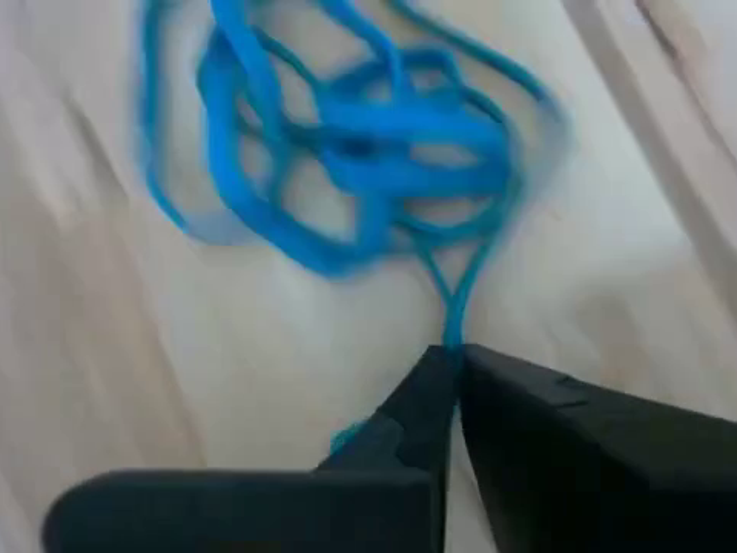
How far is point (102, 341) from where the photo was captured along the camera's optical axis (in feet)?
0.372

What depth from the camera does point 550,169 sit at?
0.110 meters

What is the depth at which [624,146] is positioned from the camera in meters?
0.110

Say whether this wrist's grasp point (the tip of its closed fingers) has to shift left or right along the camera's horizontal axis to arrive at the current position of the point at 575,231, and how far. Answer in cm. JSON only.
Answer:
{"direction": "right", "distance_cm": 2.7}

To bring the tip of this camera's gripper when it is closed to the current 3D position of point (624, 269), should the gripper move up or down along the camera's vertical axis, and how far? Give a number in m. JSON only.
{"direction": "up", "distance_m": 0.021}

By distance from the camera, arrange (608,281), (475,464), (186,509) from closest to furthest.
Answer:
1. (186,509)
2. (475,464)
3. (608,281)

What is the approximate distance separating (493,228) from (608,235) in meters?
0.026

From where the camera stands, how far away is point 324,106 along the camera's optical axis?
11.4 centimetres

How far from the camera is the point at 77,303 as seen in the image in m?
0.115

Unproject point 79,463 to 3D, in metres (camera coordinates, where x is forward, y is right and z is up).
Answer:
(0.111, -0.062, -0.040)

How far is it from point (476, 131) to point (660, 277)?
0.173 ft

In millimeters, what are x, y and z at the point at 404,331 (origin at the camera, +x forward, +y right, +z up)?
(109, 8, -12)

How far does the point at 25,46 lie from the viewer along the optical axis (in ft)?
0.402

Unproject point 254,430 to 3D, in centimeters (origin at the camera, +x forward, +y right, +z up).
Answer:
(10.9, -2.4, -3.3)

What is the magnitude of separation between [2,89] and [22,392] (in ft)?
0.229

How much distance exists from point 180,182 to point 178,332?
3.4 centimetres

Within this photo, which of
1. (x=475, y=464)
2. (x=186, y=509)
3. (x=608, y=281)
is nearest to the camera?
(x=186, y=509)

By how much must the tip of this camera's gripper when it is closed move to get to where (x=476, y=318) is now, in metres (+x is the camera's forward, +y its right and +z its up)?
(0.000, 0.005, 0.010)

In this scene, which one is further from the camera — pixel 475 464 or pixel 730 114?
pixel 730 114

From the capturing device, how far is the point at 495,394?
0.079 meters

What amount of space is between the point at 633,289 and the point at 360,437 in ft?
0.242

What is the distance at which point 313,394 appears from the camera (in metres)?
0.109

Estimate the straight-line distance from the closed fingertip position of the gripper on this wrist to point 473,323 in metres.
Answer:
0.010

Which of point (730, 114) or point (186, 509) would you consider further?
point (730, 114)

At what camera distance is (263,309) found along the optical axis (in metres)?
0.112

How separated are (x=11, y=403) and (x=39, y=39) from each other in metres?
0.084

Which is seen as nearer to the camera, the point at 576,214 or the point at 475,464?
the point at 475,464
